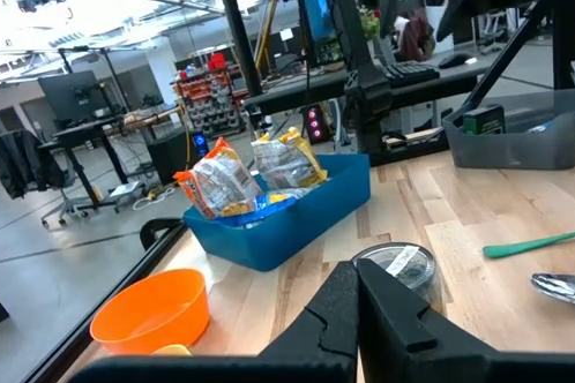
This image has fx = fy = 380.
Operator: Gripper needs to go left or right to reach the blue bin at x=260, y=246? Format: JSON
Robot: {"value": "left"}
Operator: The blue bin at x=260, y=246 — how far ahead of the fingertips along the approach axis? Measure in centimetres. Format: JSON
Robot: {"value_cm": 32.4}
